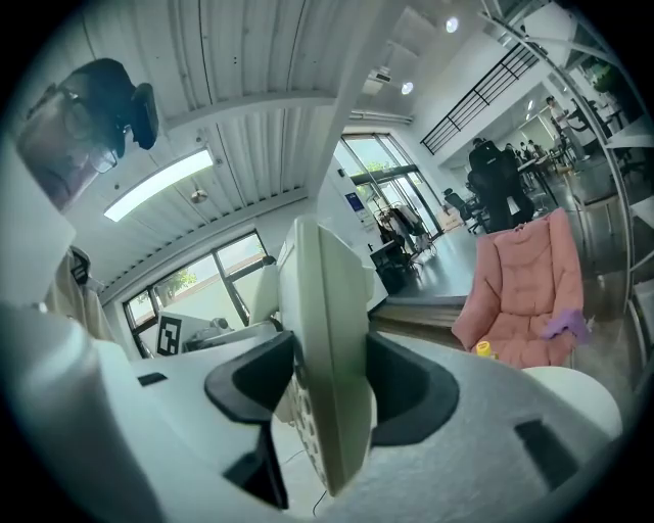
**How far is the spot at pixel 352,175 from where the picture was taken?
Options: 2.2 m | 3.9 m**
3.9 m

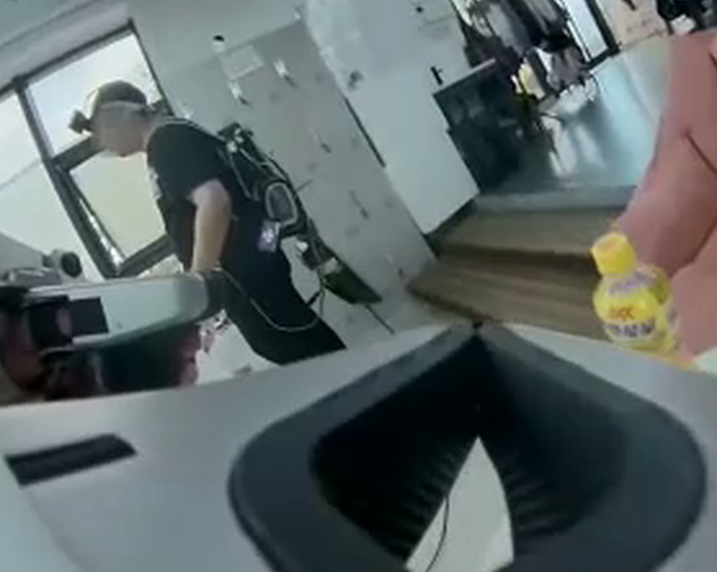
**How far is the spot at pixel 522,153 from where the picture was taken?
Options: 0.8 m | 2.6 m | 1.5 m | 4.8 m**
2.6 m

